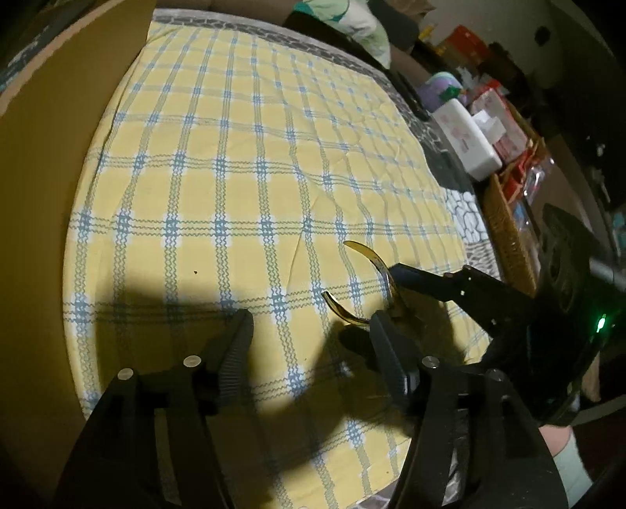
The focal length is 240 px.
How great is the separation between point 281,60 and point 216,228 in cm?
27.0

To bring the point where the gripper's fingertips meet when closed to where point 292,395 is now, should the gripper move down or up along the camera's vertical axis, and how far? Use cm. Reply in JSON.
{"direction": "down", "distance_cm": 4.4}

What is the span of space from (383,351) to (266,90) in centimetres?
24.7

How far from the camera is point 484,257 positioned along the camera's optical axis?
0.318 metres

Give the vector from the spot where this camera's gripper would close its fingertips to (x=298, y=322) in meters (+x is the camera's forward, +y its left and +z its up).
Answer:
(0.006, 0.007, -0.006)

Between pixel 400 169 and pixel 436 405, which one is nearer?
pixel 436 405

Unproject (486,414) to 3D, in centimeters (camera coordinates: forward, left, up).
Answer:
(4.6, -5.3, -4.9)

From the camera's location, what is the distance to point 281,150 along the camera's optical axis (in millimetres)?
180

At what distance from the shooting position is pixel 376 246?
192 mm

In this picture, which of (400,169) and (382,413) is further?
(400,169)

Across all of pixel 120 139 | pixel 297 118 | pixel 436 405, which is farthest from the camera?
pixel 297 118

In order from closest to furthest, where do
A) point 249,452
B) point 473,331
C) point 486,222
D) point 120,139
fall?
point 249,452
point 120,139
point 473,331
point 486,222

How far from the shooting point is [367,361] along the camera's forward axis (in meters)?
0.143

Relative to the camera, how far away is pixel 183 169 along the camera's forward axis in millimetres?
133

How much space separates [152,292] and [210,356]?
0.175 ft

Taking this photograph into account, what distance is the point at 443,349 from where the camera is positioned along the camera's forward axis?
19.1 centimetres

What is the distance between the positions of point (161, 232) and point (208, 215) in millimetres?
30

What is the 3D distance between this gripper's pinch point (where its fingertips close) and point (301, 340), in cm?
1.7

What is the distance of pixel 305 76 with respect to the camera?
0.254 m

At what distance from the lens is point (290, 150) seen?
18.5 cm

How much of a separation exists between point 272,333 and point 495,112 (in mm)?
626

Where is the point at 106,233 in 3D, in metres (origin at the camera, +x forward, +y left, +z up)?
(0.094, 0.109, 0.010)

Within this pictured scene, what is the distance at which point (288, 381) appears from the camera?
0.119 m

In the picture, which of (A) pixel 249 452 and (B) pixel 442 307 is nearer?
(A) pixel 249 452

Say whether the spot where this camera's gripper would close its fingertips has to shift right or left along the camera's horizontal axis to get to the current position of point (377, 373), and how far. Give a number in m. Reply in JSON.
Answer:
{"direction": "right", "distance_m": 0.046}

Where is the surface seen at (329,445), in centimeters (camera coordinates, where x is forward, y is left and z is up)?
(11.2, -1.1, -11.7)

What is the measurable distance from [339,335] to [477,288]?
11.0 cm
